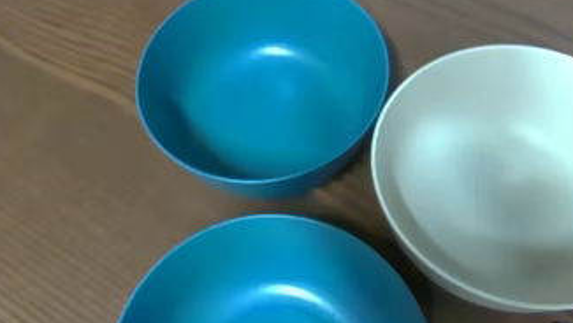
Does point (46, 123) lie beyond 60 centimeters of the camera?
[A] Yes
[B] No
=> B
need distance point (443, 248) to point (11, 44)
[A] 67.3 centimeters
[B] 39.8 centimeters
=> B
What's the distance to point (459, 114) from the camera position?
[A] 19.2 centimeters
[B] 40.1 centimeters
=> B
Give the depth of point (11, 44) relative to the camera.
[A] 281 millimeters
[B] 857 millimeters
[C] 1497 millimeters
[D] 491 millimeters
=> D
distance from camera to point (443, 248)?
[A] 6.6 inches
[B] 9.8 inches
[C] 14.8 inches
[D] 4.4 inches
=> C
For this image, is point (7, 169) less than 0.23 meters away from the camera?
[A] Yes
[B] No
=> B
